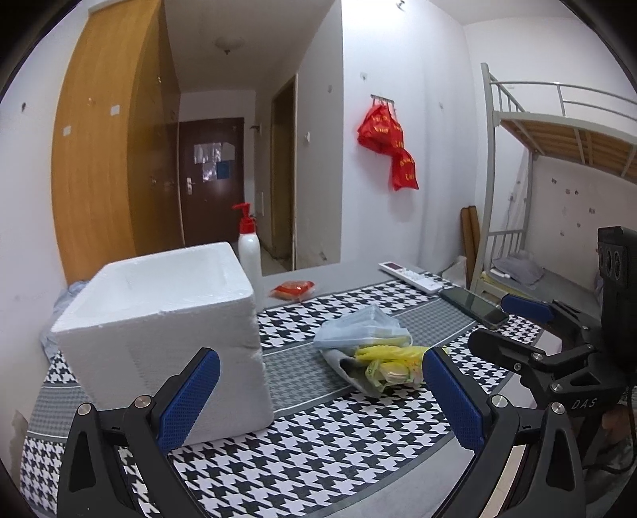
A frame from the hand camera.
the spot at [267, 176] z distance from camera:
282.9 centimetres
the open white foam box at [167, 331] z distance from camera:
14.5 centimetres
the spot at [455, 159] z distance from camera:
177.3 centimetres
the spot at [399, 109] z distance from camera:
137.8 centimetres
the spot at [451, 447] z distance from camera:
18.6 centimetres
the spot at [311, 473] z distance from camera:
17.5 centimetres
